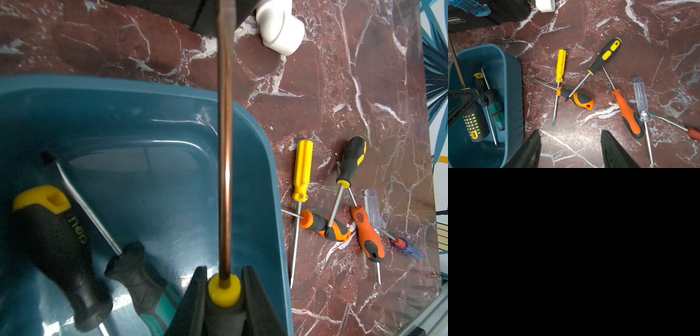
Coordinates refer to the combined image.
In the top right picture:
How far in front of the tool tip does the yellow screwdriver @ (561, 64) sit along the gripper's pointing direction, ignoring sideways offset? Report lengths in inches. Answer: 6.2in
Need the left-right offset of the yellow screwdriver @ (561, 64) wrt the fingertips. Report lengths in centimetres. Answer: 2.1cm to the left
